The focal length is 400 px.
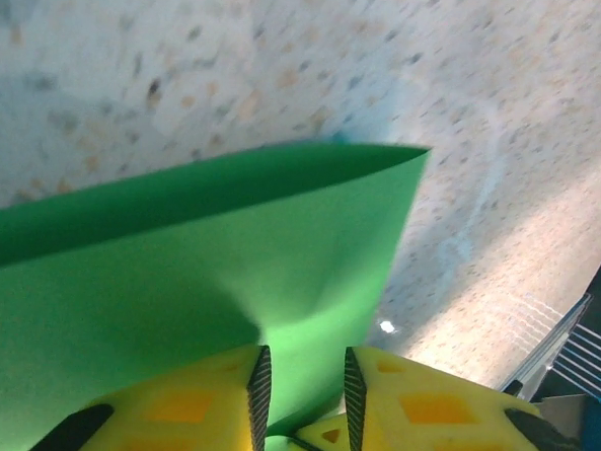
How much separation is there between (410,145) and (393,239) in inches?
1.14

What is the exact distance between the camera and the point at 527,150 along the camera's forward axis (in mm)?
169

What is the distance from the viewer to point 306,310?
109 millimetres

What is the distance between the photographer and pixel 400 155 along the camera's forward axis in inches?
4.09

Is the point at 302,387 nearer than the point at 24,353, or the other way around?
the point at 24,353

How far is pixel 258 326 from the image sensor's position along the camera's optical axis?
0.100 m

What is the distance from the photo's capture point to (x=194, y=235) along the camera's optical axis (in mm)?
74

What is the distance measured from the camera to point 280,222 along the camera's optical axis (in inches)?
3.43

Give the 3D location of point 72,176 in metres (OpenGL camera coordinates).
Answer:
(-0.035, 0.007, -0.060)

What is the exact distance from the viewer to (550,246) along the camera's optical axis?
0.279 m

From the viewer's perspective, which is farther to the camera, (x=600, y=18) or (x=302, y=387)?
(x=600, y=18)

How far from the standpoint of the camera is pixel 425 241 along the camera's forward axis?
14.7cm

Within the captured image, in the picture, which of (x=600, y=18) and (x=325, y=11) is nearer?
(x=325, y=11)

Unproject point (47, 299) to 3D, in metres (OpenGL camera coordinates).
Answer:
(-0.041, -0.012, -0.063)

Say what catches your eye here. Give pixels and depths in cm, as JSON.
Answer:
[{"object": "green sheet", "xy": [231, 260], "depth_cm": 8.3}]

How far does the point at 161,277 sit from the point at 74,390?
28 mm

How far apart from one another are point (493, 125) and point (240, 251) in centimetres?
10.5

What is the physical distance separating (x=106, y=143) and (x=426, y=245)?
119 mm
